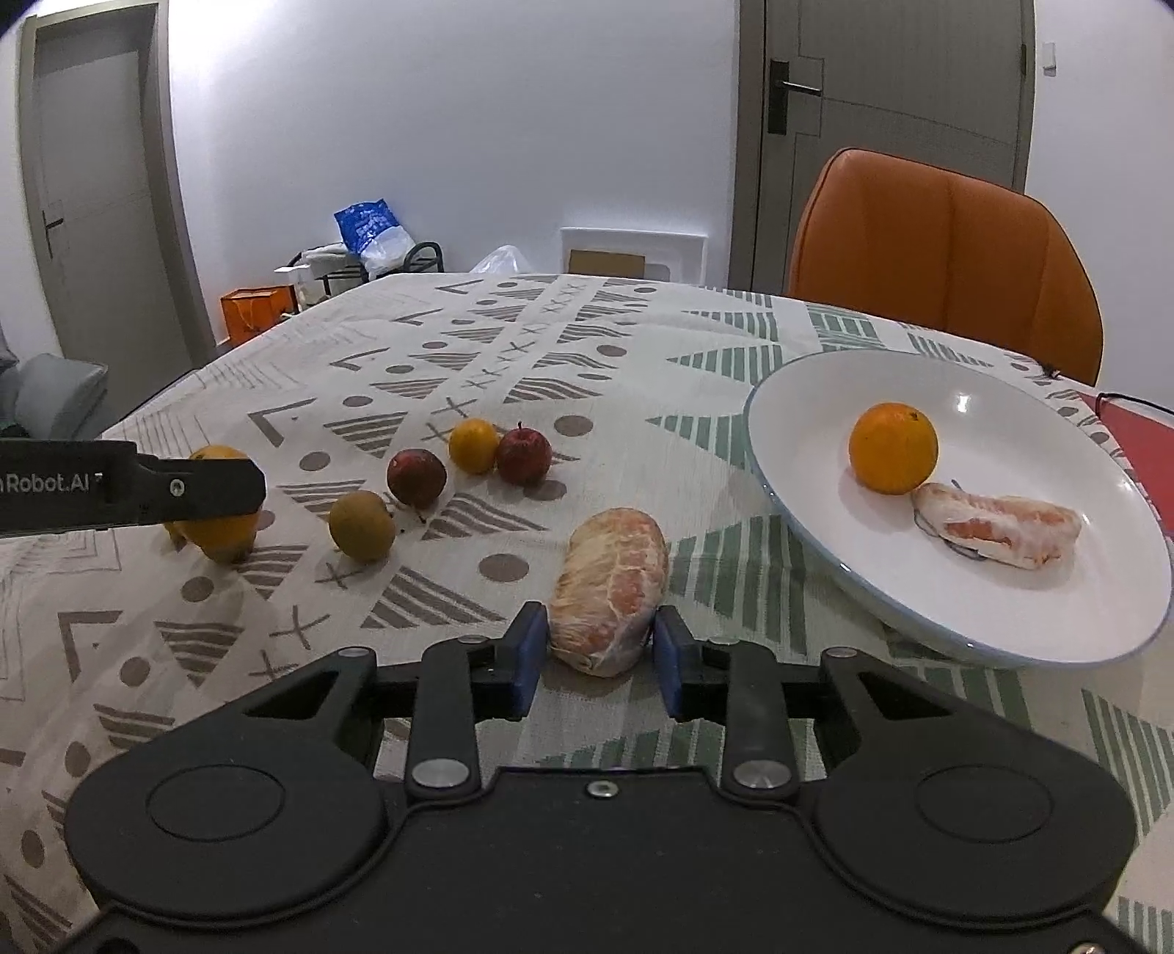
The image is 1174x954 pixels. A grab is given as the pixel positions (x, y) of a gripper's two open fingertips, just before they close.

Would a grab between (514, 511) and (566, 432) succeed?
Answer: Yes

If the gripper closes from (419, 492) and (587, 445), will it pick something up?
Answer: No

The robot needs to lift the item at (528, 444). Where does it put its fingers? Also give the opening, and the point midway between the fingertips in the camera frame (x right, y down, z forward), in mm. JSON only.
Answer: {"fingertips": [[444, 449], [563, 471]], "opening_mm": 61, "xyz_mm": [-46, -11, 245]}

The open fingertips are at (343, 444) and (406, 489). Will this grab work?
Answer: No

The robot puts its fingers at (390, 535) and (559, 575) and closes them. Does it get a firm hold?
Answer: No

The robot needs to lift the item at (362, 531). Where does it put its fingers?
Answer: [[308, 518], [442, 559]]

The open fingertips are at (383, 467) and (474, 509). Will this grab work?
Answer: Yes

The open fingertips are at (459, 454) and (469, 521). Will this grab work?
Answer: No

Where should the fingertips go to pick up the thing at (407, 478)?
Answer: [[382, 487], [463, 491]]

